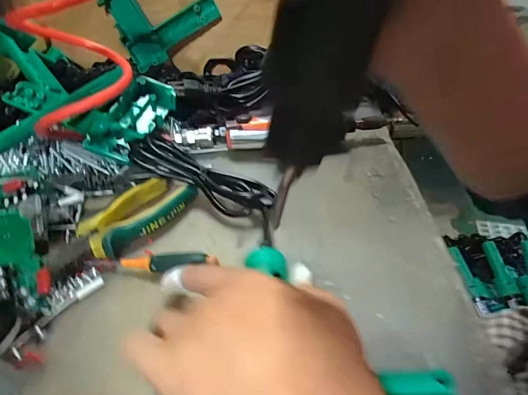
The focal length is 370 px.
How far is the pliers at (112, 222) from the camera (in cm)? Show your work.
Edge pixels: (57, 266), (180, 183)
True span across the line of sight ≈ 13.4 cm
Span in pixels = √((180 − 57)² + (266 − 183)²) = 148 px
Depth = focal length × true span ÷ span in pixels = 370 × 13.4 ÷ 148 = 33.5 cm
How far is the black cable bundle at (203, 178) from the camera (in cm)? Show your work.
Edge pixels: (131, 143), (269, 207)
True span across the line of sight ≈ 15.0 cm
Span in pixels = √((269 − 131)² + (207 − 143)²) = 152 px
Depth = focal length × true span ÷ span in pixels = 370 × 15.0 ÷ 152 = 36.5 cm
